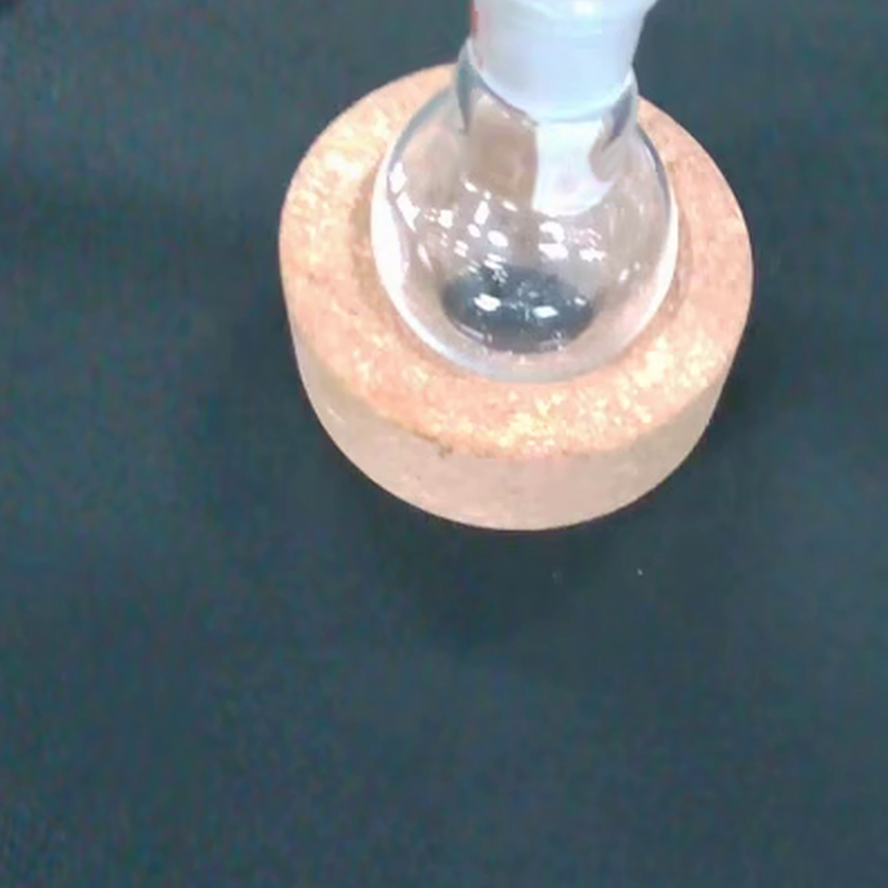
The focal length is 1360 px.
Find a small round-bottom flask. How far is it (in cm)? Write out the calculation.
Pixel: (526, 213)
Opposite edges: (381, 168), (663, 168)
Size in the image = 663 - 381 = 282 px
Physical size ≈ 4.5 cm
Depth = focal length * physical size / size in the image = 1360 * 4.5 / 282 = 21.7 cm
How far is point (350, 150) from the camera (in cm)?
22.8
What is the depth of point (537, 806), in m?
0.22
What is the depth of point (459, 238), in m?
0.21
